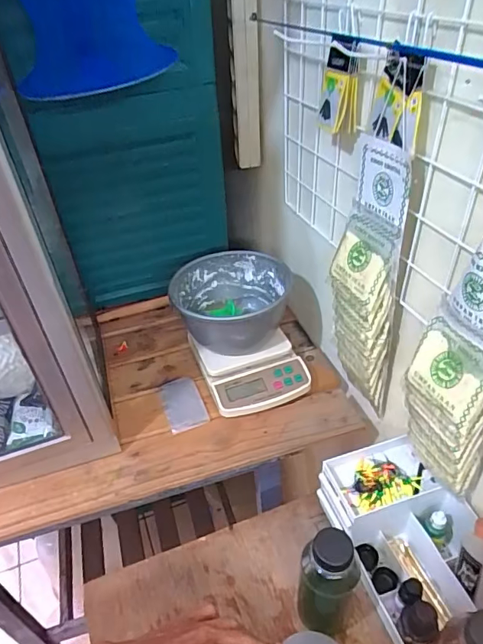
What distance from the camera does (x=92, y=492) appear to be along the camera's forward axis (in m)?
0.63

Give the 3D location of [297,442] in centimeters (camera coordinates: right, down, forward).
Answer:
(8.4, 18.2, 69.0)

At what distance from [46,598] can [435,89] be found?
5.238 ft

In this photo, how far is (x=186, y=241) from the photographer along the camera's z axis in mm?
952

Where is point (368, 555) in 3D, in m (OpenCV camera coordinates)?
(0.173, 0.318, 0.617)

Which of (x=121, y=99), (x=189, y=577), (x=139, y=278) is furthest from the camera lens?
(x=139, y=278)

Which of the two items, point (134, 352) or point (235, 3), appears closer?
point (235, 3)

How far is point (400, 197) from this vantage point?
0.51 meters

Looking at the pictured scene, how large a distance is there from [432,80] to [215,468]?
0.53m

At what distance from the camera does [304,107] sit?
68.3cm

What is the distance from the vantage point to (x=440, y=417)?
0.50 m

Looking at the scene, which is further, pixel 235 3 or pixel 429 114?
pixel 235 3

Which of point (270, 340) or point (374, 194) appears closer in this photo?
point (374, 194)

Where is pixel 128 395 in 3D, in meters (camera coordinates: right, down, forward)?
(-0.197, 0.127, 0.788)

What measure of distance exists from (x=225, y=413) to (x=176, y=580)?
245 millimetres

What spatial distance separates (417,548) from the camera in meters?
0.63

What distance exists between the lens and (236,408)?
0.72 metres

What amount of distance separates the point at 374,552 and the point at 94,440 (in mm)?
421

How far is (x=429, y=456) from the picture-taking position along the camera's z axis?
0.57 m

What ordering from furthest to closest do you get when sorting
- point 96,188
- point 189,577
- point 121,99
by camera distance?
point 96,188 > point 121,99 > point 189,577

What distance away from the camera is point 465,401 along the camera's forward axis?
1.498 feet

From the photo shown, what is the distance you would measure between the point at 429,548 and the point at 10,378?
0.65 metres
